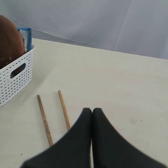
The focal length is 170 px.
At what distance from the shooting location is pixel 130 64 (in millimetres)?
617

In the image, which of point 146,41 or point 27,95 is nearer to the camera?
point 27,95

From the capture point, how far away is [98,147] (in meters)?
0.07

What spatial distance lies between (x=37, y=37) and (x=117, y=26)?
0.48m

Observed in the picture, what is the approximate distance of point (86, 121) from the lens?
96 millimetres

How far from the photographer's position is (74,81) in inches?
18.87

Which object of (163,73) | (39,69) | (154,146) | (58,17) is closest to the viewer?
(154,146)

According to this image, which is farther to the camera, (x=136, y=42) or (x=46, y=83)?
(x=136, y=42)

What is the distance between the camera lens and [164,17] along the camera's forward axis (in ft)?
2.94

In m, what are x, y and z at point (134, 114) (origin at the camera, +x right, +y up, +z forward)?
(0.118, -0.071, 0.408)

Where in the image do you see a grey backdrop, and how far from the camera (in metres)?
(116, 21), 0.960 metres

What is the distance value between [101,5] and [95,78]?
593mm

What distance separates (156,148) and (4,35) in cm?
38.2

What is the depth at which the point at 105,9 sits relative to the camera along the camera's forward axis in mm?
938

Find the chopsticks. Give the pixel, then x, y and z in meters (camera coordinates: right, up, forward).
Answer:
(44,119), at (-0.081, -0.072, 0.357)

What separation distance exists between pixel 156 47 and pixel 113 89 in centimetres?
66.7

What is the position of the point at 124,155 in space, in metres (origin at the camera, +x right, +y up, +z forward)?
(0.015, -0.026, 0.063)

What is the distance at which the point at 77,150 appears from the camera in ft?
0.22

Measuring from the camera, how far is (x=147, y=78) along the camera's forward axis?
55.0 cm
